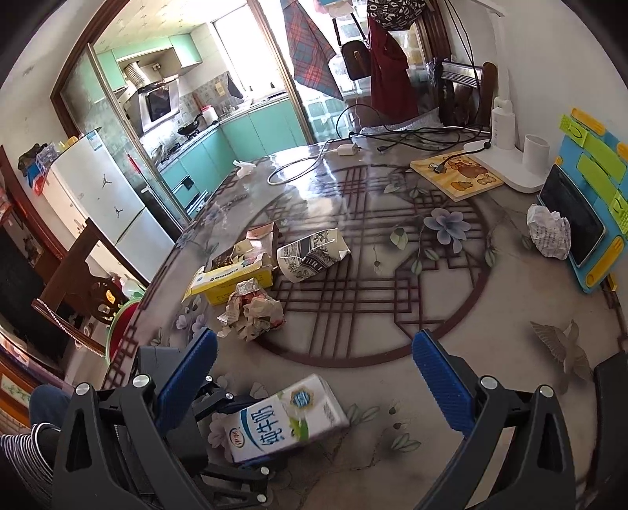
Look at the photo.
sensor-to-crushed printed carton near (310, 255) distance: 29.2 centimeters.
